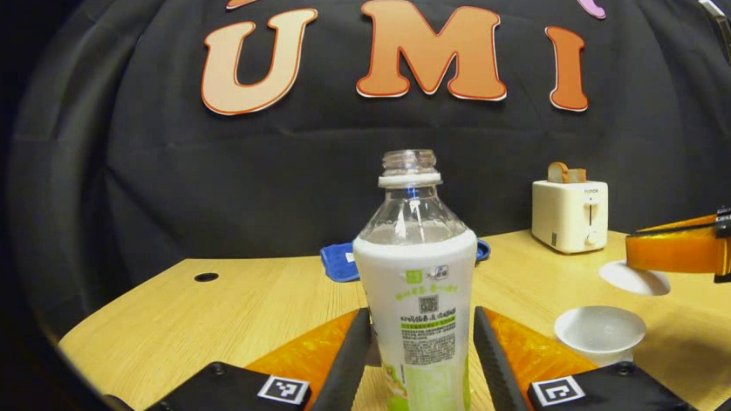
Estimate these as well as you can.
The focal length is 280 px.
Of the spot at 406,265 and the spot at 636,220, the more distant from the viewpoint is the spot at 636,220.
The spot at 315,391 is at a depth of 74 mm.
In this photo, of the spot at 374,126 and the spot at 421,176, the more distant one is the spot at 374,126.
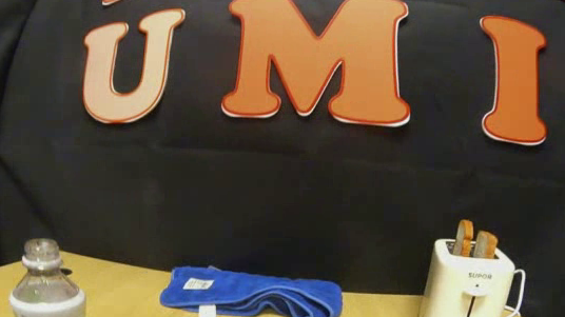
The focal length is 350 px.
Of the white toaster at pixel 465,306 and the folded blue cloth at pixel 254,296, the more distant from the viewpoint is the folded blue cloth.
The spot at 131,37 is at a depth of 735 mm.
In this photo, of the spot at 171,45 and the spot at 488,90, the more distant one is the spot at 171,45.
